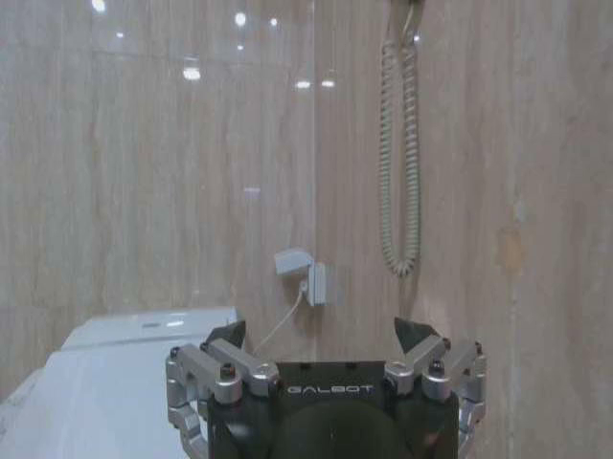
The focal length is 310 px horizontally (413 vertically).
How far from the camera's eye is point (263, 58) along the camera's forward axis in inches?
39.40

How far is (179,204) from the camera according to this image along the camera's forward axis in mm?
933

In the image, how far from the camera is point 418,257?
41.1 cm

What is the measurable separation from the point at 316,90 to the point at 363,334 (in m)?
0.638

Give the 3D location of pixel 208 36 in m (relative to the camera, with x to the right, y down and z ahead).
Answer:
(-0.314, -0.465, 0.970)

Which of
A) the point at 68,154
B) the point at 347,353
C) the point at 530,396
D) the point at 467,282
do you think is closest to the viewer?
the point at 530,396

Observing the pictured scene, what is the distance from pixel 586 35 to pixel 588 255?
0.112 m

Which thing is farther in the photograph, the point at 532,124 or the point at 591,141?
the point at 532,124

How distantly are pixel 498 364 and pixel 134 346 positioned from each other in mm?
659

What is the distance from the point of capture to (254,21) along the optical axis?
1.001 m

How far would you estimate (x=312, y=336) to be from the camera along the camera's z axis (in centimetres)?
99.4

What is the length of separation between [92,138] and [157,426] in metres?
0.703

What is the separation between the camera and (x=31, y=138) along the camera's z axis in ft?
2.843

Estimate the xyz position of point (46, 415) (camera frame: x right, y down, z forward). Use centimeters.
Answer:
(-43.8, 22.8, 51.7)

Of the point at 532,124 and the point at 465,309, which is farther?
the point at 465,309

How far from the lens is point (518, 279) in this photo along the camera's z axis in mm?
260

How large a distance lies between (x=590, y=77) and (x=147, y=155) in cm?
98.1

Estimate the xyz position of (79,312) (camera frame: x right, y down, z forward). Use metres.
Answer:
(-0.651, 0.166, 0.876)

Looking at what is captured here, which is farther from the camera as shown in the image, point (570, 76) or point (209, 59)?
point (209, 59)

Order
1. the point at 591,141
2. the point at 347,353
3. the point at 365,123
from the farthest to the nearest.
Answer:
1. the point at 347,353
2. the point at 365,123
3. the point at 591,141

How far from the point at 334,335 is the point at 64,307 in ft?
2.485

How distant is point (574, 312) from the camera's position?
0.709ft

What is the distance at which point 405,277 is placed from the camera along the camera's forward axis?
17.47 inches
